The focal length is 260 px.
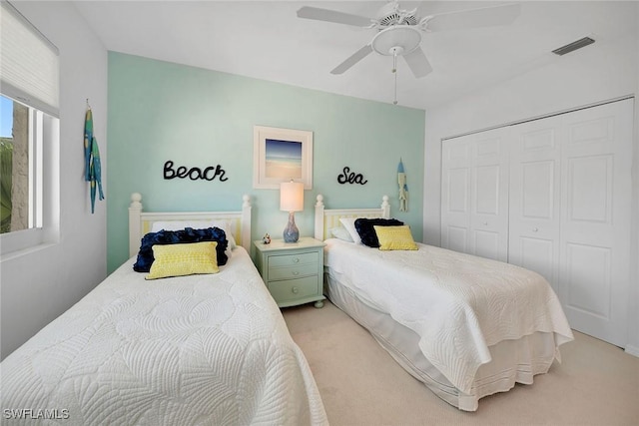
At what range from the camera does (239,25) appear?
193 cm

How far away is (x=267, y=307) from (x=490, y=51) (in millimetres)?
2740

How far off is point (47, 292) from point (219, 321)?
1.23 metres

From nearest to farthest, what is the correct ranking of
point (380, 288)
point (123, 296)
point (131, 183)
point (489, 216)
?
1. point (123, 296)
2. point (380, 288)
3. point (131, 183)
4. point (489, 216)

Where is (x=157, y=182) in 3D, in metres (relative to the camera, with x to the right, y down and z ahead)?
(-1.56, -0.30, 2.47)

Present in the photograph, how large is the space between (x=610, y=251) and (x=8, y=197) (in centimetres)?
415

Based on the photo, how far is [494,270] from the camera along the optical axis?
1.83 metres

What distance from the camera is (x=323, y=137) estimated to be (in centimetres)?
315

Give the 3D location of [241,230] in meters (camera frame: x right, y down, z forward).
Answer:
(-0.84, 0.19, 2.74)

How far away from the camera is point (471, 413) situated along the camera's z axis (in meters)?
1.44

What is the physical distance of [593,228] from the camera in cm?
222

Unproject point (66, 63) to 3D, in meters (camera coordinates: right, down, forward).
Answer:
(-1.65, -0.97, 1.67)

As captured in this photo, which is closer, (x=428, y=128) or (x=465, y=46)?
(x=465, y=46)

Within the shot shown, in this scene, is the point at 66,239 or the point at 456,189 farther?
the point at 456,189

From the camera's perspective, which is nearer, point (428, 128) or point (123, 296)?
point (123, 296)

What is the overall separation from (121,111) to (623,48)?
4.23 m

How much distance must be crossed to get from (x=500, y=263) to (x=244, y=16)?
2.66m

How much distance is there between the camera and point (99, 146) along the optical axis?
219cm

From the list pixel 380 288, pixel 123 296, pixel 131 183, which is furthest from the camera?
pixel 131 183

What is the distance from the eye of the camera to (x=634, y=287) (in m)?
2.00

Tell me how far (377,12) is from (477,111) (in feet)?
6.66

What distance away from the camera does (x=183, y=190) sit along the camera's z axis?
2.56 metres

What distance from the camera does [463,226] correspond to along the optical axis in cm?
330
